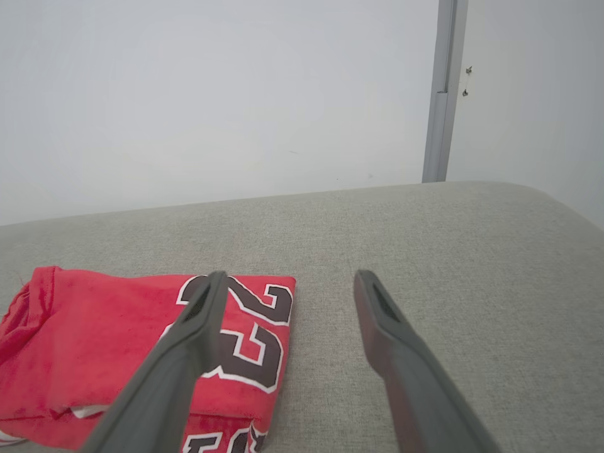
Input: From where this photo was taken, how far away is the garment at x=114, y=353?
Options: 18.9 centimetres | 13.4 centimetres
Output: 18.9 centimetres
Input: Range to the surface at x=200, y=358?
Options: 40.1 centimetres | 7.8 centimetres | 23.2 centimetres | 13.4 centimetres
Output: 7.8 centimetres
Input: Please tell me whether the surface at x=224, y=265 or the surface at x=446, y=81 is farther from the camera.
Options: the surface at x=224, y=265 | the surface at x=446, y=81
Output: the surface at x=446, y=81
Input: What's the distance to the surface at x=295, y=147 from the camera position?
Options: 99.7 centimetres | 60.5 centimetres
Output: 60.5 centimetres
Input: How far back from the lens is the surface at x=56, y=165?
Options: 62.0 centimetres | 98.8 centimetres
Output: 62.0 centimetres
Input: Is the surface at x=525, y=297 less than 10 centimetres from the camera?
Options: No | Yes
Output: No
